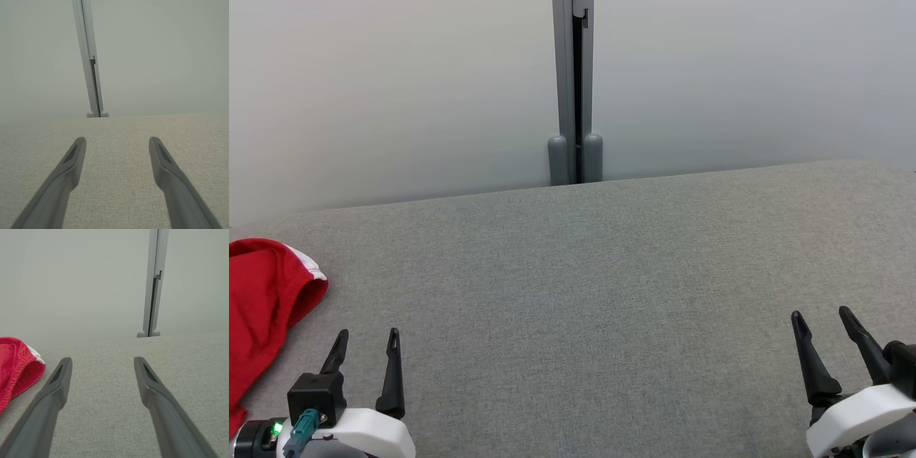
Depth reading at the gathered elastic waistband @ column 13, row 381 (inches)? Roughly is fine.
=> It's roughly 9 in from the lens.
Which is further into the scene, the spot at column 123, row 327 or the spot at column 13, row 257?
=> That would be the spot at column 123, row 327.
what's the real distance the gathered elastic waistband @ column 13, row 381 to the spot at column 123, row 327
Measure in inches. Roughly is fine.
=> ~23 in
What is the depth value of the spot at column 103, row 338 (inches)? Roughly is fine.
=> Estimated at 30 in.
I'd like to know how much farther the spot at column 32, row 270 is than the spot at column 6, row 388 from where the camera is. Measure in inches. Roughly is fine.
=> I'd say 15 in.
